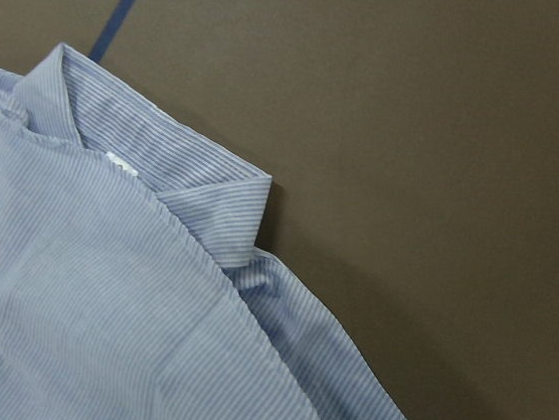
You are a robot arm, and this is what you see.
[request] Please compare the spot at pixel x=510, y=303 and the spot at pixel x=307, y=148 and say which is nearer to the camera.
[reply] The spot at pixel x=510, y=303
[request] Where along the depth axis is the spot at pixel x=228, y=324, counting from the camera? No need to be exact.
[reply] 211 mm
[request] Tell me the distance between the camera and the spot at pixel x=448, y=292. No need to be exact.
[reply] 209 mm
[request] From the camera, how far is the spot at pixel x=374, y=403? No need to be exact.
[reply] 214 mm
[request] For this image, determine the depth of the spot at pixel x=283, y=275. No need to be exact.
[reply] 230 mm
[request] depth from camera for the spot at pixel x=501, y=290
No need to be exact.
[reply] 202 mm
